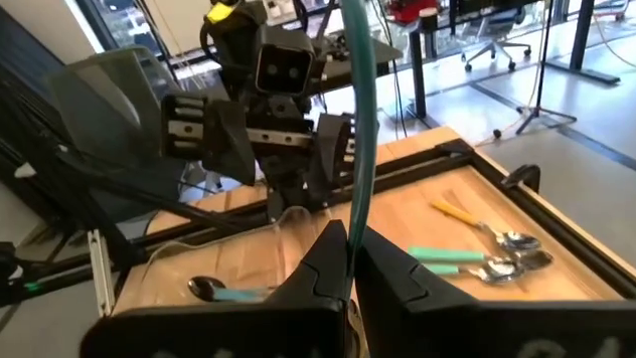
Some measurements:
**In this picture, how far from the camera is the surface at (493,45)?**
approx. 10.6 ft

**What's the straight distance from the surface at (611,24) over to the surface at (575,186)?**
approx. 8.8 ft

**Where along the depth axis is the surface at (460,181), counting from the camera?**
approx. 2.1 ft

**Depth estimate for the surface at (575,186), please.**
approx. 5.6 ft

**Can you tell if the surface at (432,97) is more than 18 ft away from the camera?**
no

**Please tell me whether the surface at (564,102) or the surface at (611,24) is farther from the camera.**
the surface at (611,24)

